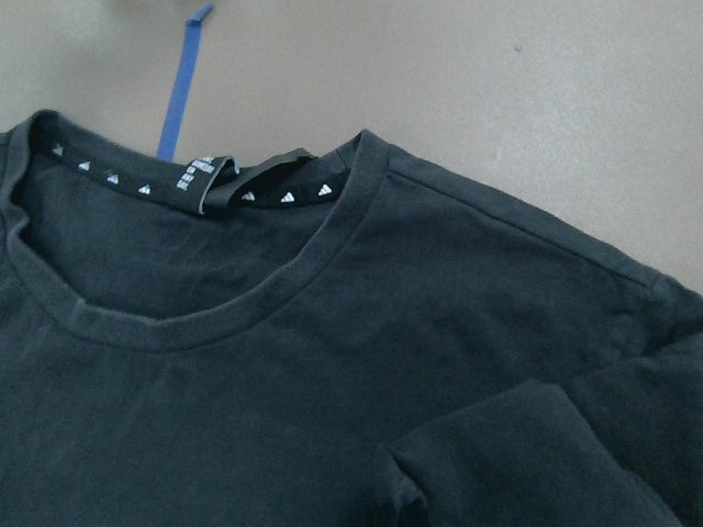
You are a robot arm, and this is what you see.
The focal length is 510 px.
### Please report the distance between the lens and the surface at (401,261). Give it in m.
0.236 metres.

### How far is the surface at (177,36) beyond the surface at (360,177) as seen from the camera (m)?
Around 0.058 metres, I think.

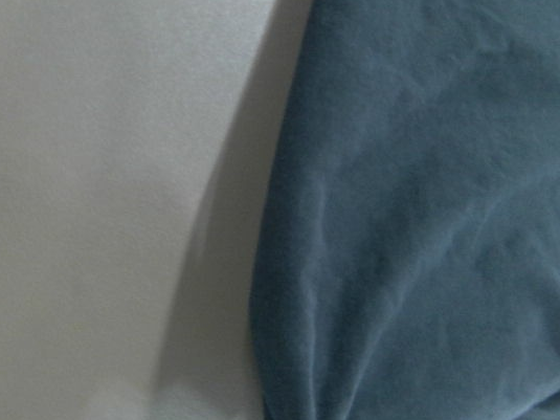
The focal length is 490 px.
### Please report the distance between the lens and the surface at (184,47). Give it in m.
0.137 metres.

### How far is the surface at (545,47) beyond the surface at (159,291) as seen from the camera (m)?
Around 0.075 metres, I think.

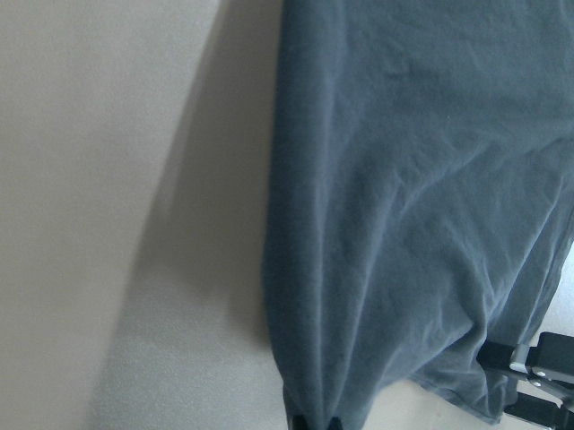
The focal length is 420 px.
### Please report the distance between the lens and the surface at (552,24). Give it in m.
0.291 metres.

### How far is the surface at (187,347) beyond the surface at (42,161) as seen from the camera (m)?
Around 0.041 metres, I think.

